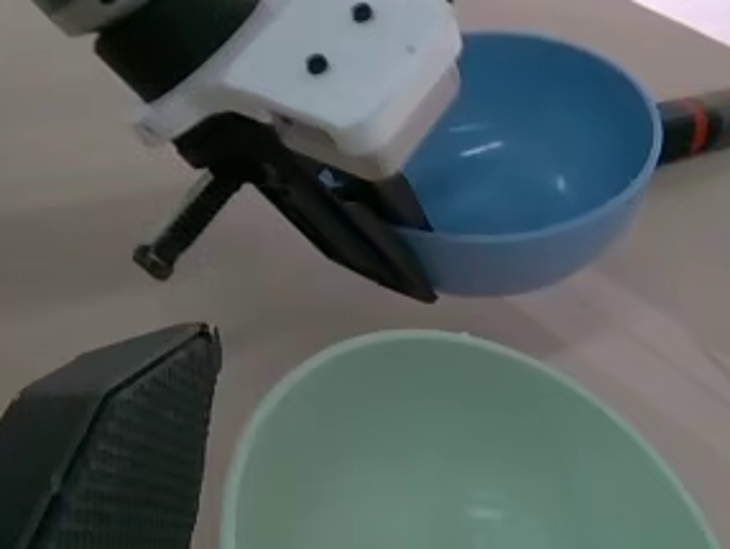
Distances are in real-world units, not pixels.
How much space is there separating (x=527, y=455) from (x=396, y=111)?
3.97 inches

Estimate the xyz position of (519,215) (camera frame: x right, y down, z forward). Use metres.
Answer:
(0.064, -0.024, 0.409)

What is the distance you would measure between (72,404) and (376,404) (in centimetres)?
18.8

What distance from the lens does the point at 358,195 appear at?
1.081 feet

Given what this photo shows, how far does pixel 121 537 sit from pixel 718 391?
1.191ft

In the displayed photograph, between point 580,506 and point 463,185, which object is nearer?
point 580,506

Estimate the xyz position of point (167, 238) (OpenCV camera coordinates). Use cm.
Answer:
(-6.8, -1.3, 35.6)

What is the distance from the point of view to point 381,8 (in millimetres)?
283

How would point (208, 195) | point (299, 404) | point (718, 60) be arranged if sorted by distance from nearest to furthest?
point (299, 404)
point (208, 195)
point (718, 60)

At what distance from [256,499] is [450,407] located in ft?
0.211

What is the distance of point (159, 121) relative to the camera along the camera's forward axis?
11.95 inches

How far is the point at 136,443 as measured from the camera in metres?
0.080

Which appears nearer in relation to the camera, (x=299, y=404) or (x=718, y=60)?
(x=299, y=404)

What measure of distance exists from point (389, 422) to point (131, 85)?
13.1 centimetres

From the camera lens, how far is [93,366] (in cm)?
8.7

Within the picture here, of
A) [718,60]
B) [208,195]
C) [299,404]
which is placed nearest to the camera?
[299,404]

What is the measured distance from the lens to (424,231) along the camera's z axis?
34.3 centimetres

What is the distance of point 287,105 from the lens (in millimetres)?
276

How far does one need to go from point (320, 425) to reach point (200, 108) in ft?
0.338

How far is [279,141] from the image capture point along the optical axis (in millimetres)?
304

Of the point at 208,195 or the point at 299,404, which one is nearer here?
the point at 299,404

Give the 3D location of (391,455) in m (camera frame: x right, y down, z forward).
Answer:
(0.008, 0.048, 0.270)

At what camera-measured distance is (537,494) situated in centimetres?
27.6
